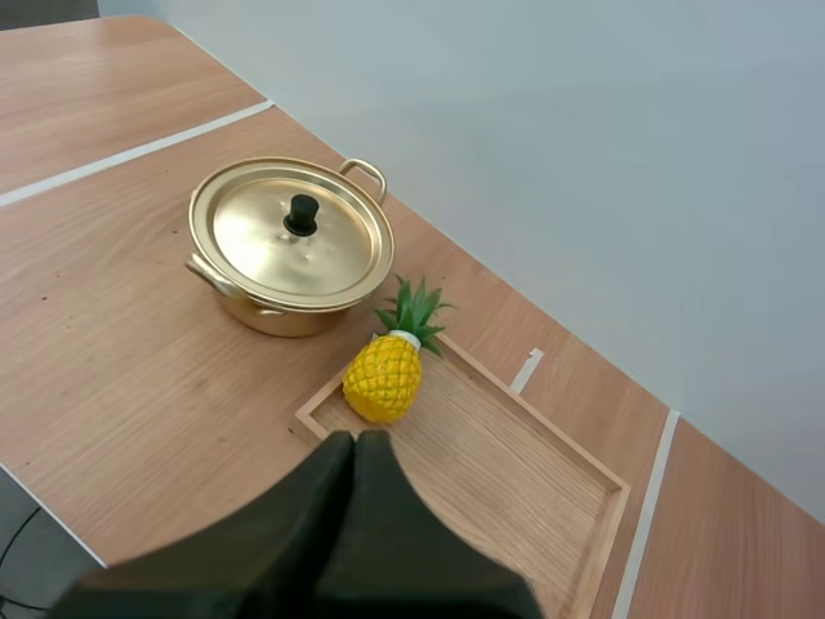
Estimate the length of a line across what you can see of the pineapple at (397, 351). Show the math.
Physical span ≈ 12.1 cm
Edge pixels: (366, 418), (427, 291)
Apparent span = √((427 − 366)² + (418 − 291)²) = 141 px
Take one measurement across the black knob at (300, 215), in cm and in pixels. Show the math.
Physical span ≈ 3.3 cm
Edge pixels: (299, 235), (302, 195)
Apparent span = √((302 − 299)² + (235 − 195)²) = 40 px
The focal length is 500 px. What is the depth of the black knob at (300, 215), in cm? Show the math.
Depth = focal length × physical span ÷ apparent span = 500 × 3.3 ÷ 40 = 41.2 cm
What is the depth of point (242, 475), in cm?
36.0
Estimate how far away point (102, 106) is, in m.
0.525
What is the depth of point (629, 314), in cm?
52.4
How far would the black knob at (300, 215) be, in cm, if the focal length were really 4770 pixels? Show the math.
Depth = focal length × physical span ÷ apparent span = 4770 × 3.3 ÷ 40 = 393.5 cm
